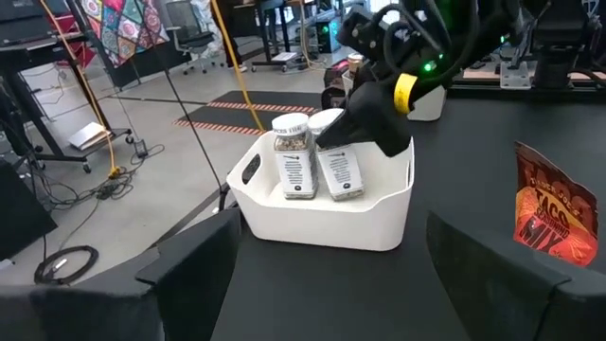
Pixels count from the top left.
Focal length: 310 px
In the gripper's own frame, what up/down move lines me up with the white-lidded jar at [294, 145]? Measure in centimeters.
You'd move 3.9 cm down.
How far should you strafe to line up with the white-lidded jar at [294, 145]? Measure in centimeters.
Just about 2.5 cm to the left.
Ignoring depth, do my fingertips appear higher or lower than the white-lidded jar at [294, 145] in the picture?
In the picture, the fingertips appear lower than the white-lidded jar at [294, 145].
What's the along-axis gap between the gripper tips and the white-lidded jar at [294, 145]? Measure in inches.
I'd say 10.4 in.
